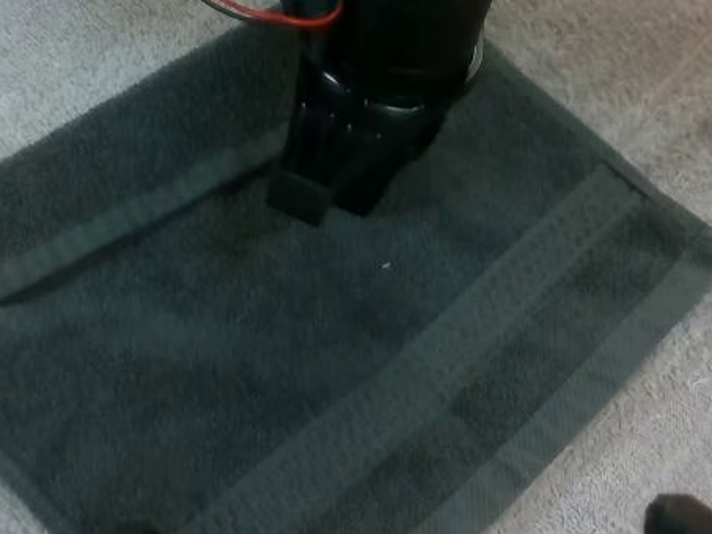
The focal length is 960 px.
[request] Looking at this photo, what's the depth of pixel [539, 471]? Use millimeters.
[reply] 361
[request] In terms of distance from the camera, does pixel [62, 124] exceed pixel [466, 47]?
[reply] Yes.
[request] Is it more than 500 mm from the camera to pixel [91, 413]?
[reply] No.
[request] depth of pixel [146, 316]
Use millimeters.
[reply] 359
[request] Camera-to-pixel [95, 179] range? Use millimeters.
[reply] 377
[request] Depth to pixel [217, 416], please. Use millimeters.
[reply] 349
